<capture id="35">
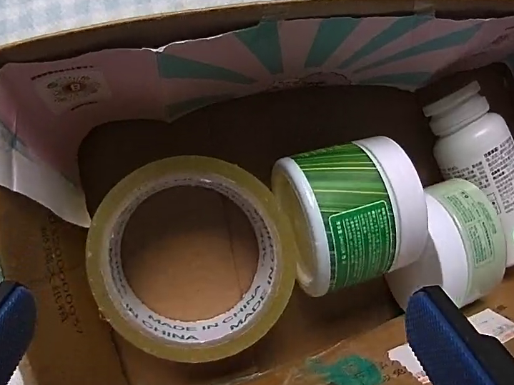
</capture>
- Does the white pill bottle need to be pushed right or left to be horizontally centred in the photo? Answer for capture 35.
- left
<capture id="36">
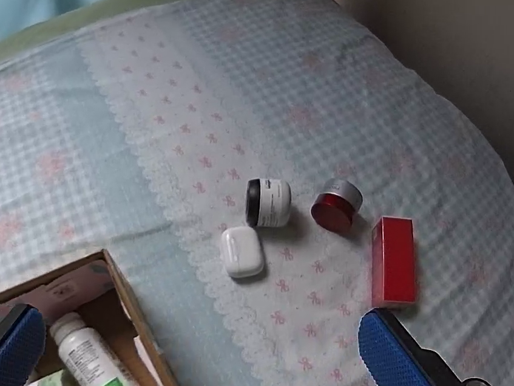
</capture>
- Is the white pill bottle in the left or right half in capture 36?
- left
